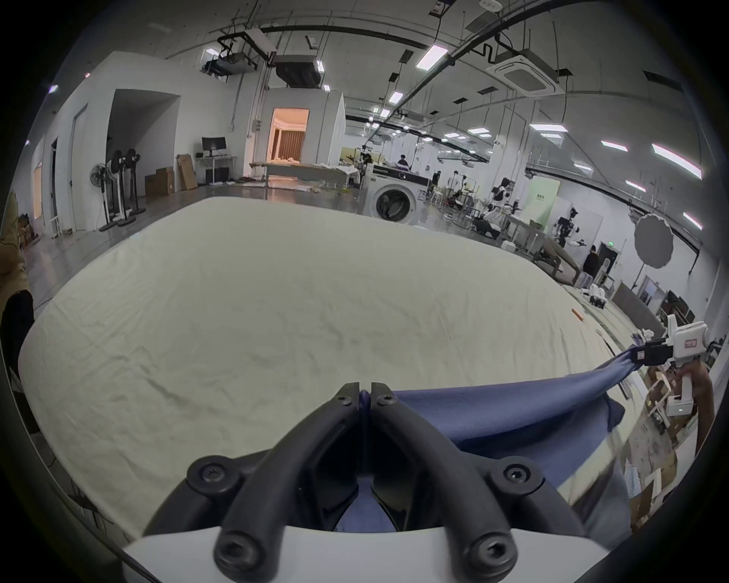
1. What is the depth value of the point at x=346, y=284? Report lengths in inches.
Roughly 17.3 inches.
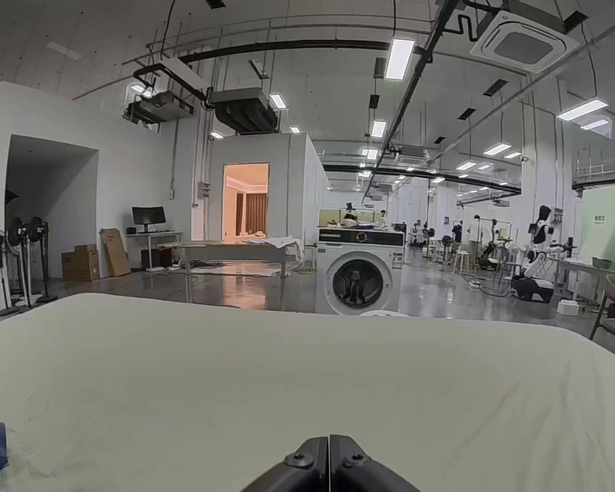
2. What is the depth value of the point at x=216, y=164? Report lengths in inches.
Roughly 273.6 inches.
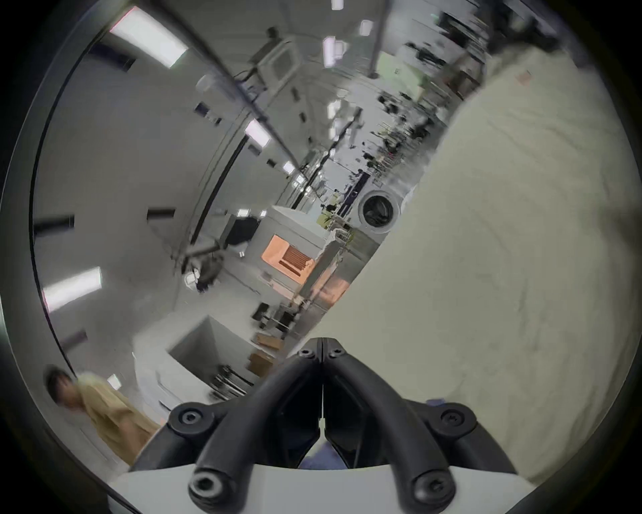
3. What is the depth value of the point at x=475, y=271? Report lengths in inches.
Roughly 10.6 inches.
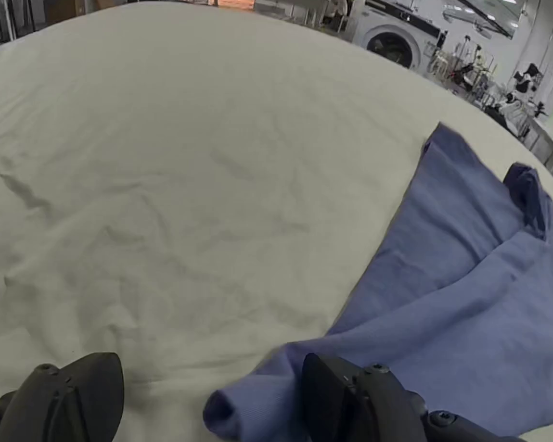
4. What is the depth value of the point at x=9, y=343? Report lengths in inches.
Roughly 2.8 inches.
